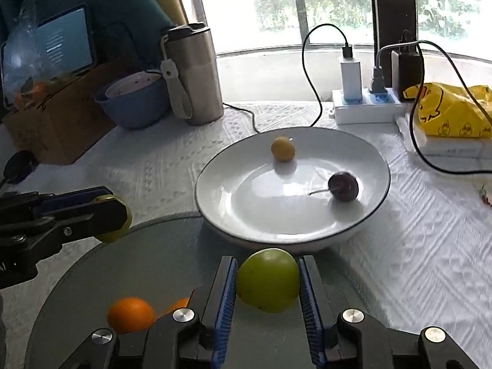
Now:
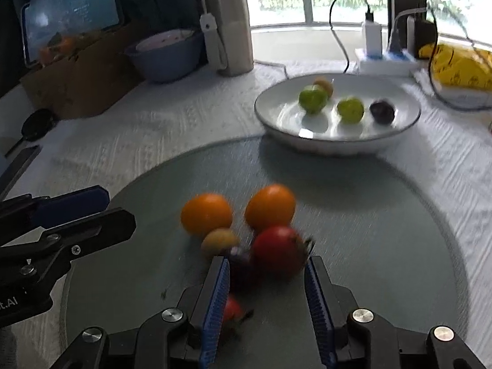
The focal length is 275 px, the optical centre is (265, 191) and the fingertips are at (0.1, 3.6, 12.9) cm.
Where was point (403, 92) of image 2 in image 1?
[377, 153]
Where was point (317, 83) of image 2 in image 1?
[276, 145]
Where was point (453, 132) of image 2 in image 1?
[433, 202]
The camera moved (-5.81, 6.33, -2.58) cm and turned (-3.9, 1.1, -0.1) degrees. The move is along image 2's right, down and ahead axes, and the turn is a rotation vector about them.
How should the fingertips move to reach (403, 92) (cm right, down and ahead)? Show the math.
In image 1: (377, 153)
Lens distortion: too large to triangulate
Depth by eye ≈ 27.5 cm
Right of the camera ≈ 16.0 cm
Down from the camera ≈ -11.5 cm
From the fingertips = (right, down, depth) − fingertips = (16.0, -11.5, 27.5) − (0.1, 3.6, 12.9) = (15.9, -15.1, 14.6) cm
Between the fingers? no
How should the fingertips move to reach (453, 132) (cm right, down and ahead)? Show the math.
In image 1: (433, 202)
Lens distortion: too large to triangulate
Depth by eye ≈ 25.4 cm
Right of the camera ≈ 21.3 cm
Down from the camera ≈ -6.7 cm
From the fingertips = (right, down, depth) − fingertips = (21.3, -6.7, 25.4) − (0.1, 3.6, 12.9) = (21.2, -10.3, 12.5) cm
Between the fingers? no
